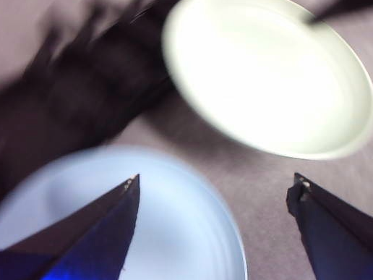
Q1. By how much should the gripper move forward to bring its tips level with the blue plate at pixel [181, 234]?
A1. About 5.0 in along the axis.

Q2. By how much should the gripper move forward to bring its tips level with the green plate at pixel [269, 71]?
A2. About 8.8 in along the axis.

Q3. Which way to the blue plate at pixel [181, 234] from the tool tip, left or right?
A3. Left, I think.

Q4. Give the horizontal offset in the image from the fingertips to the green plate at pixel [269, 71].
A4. It comes to 2.2 in right.

